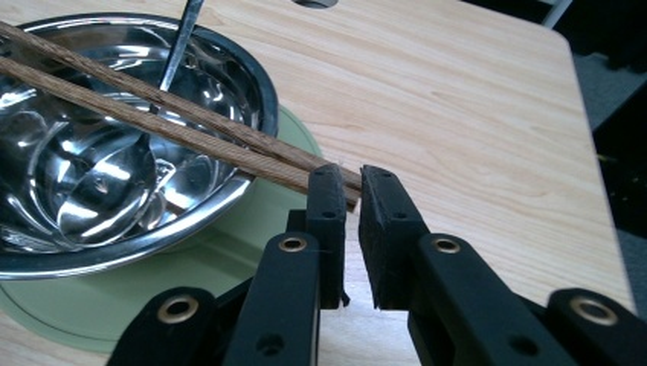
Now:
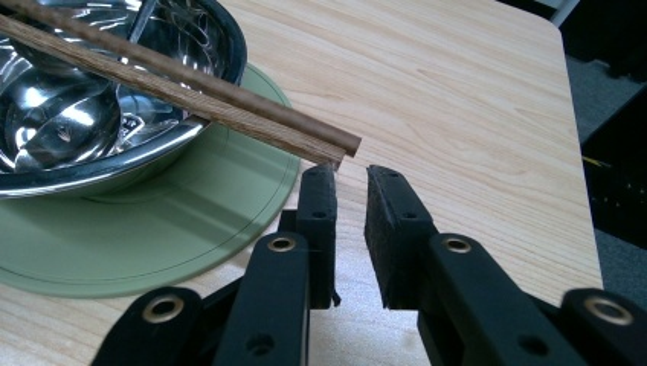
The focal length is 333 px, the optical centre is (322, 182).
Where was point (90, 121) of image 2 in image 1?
[127, 173]
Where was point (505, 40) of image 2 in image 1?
[515, 55]
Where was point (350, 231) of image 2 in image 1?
hidden
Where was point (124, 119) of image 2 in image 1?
[157, 167]
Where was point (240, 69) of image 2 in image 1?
[275, 120]
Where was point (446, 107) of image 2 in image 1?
[464, 130]
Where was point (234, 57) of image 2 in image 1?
[267, 108]
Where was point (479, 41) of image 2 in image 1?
[490, 58]
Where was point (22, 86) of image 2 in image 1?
[57, 139]
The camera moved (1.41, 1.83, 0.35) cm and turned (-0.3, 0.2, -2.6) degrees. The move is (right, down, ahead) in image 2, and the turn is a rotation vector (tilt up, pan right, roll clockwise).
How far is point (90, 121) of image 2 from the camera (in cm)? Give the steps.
Match in image 1: (127, 173)
Lens distortion: small
Without the rotation = (127, 173) rotated by (0.3, -0.2, 2.6) degrees = (126, 162)
Shift in y = 162 - 121 = 41 px
Pixels from centre = 162 - 182 = -20 px
Depth = (focal length * move down - pixels from centre * move ahead) / shift = (333 * 1.83 - (-20) * 0.35) / 41 = (609.39 - (-7)) / 41 = 616.39 / 41 = 15.0 cm
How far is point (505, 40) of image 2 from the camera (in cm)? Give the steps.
Match in image 1: (515, 55)
Lens distortion: small
Without the rotation = (515, 55) rotated by (0.3, -0.2, 2.6) degrees = (519, 62)
Shift in y = 62 - 40 = 22 px
Pixels from centre = 62 - 182 = -120 px
Depth = (focal length * move down - pixels from centre * move ahead) / shift = (333 * 1.83 - (-120) * 0.35) / 22 = (609.39 - (-42)) / 22 = 651.39 / 22 = 29.6 cm
